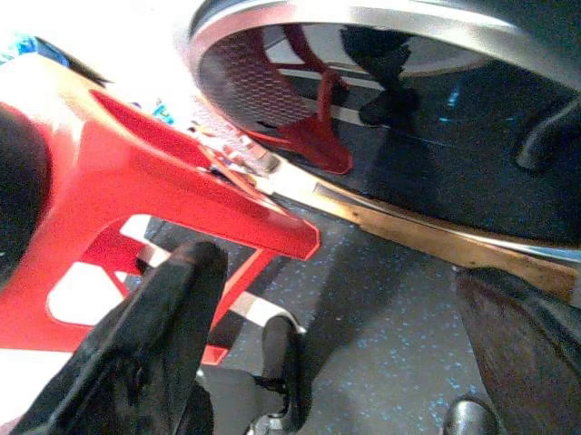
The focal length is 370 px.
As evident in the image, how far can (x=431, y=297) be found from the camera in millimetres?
611

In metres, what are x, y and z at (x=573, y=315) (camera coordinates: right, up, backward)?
(0.052, -0.019, -0.067)

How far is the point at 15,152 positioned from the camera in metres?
0.294

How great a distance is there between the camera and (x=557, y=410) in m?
0.066

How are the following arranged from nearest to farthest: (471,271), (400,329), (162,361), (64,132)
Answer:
(162,361) → (471,271) → (64,132) → (400,329)

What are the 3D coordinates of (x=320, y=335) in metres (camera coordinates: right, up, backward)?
(0.053, -0.221, -0.658)

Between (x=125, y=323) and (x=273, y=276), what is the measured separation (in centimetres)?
67.1

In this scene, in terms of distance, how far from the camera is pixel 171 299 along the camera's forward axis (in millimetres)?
68

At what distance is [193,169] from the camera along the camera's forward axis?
41.3cm

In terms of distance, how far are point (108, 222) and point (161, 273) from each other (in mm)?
325

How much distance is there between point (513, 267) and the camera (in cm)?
63.2

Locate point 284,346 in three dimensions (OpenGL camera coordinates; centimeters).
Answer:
(-1.0, -23.3, -63.7)

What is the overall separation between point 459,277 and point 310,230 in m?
0.566

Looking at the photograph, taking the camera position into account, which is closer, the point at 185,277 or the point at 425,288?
the point at 185,277

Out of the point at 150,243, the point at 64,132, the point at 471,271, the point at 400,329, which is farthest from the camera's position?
the point at 150,243

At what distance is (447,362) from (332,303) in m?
0.207

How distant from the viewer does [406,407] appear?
0.578 metres

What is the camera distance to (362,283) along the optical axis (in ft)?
2.160

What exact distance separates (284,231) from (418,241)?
286mm

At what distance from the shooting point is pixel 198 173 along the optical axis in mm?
417

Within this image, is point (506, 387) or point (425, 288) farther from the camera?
point (425, 288)

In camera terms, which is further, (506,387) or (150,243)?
(150,243)

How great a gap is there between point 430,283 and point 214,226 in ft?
1.258
